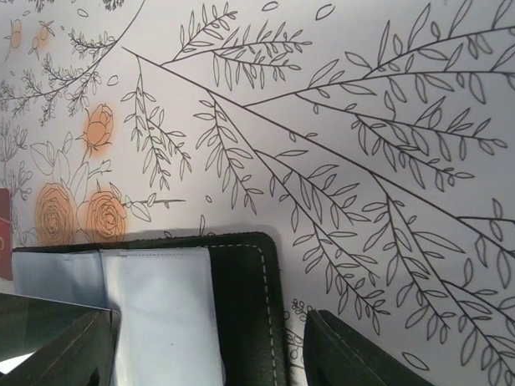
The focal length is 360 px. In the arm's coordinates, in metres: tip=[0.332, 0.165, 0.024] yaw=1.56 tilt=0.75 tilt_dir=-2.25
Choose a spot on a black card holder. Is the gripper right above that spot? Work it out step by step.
Black card holder: pixel (243, 252)
Going straight down, the gripper lands at: (238, 318)
Error right in the image ≈ 0.002 m
Error up in the image ≈ 0.019 m
Image right, in the arm's axes = (cos(yaw), sin(yaw)) = (cos(1.56), sin(1.56)) = (0.011, 1.000)
Image up, in the arm's axes = (-sin(yaw), cos(yaw)) = (-1.000, 0.011)
Move = error right · image right + error up · image up = 0.002 · (0.011, 1.000) + 0.019 · (-1.000, 0.011) = (-0.019, 0.002) m
New position = tip + move = (0.332, 0.165) + (-0.019, 0.002) = (0.313, 0.167) m
Distance to move = √((-0.019)² + 0.002²) = 0.019 m
Lined up (within 0.02 m)? 0.019 < 0.02, so yes
